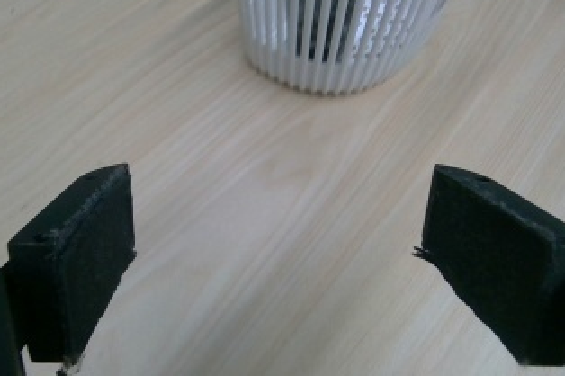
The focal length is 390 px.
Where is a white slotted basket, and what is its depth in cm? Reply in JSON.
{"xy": [340, 2], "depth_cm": 19.0}
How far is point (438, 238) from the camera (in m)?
0.09
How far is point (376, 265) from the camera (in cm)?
19.7
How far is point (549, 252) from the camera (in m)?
0.07
